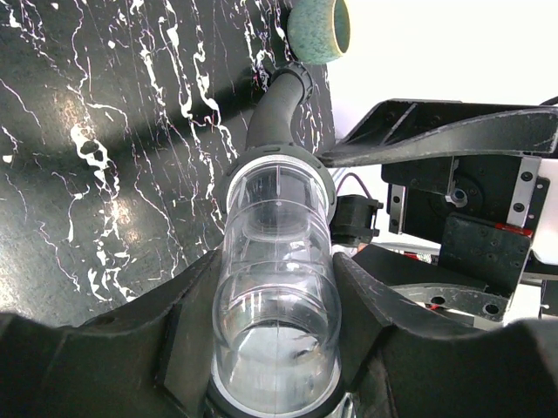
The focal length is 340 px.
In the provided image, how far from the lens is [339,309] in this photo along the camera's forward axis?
0.114m

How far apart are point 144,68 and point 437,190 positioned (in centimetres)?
29.5

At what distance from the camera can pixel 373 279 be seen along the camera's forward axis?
107 mm

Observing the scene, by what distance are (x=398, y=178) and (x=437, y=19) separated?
0.564 meters

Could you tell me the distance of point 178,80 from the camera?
14.80 inches

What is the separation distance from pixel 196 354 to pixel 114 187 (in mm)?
269

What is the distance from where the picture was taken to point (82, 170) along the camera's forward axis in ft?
0.955

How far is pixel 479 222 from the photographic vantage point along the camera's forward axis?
219 mm

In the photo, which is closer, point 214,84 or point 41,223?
point 41,223

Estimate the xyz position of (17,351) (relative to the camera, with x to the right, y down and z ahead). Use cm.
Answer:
(-2.7, 1.4, 3.4)

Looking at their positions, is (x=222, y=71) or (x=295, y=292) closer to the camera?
(x=295, y=292)

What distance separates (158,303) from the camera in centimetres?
8.5

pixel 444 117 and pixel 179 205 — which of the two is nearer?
pixel 444 117

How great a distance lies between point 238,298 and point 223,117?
375mm

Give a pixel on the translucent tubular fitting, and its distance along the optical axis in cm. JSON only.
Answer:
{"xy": [277, 261], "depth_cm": 11.9}

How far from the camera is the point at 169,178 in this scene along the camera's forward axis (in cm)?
37.7

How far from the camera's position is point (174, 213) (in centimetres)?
38.7

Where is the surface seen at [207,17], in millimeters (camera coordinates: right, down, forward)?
(-88, -235, 406)
